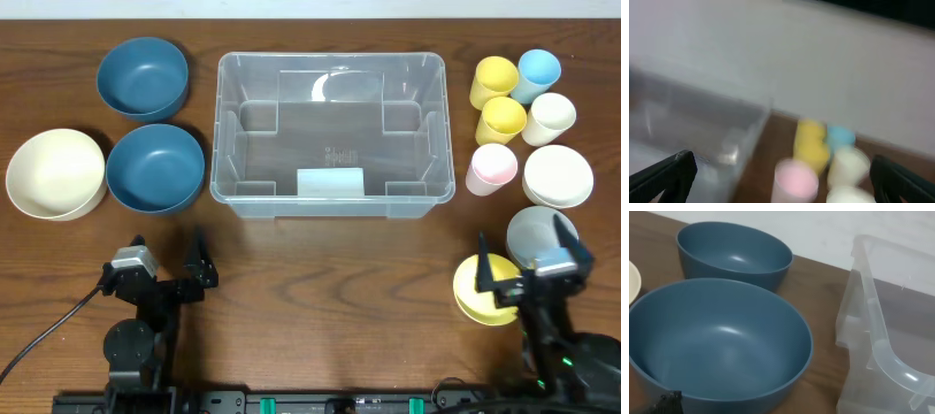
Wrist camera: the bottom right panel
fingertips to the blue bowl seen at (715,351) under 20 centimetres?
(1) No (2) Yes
(1)
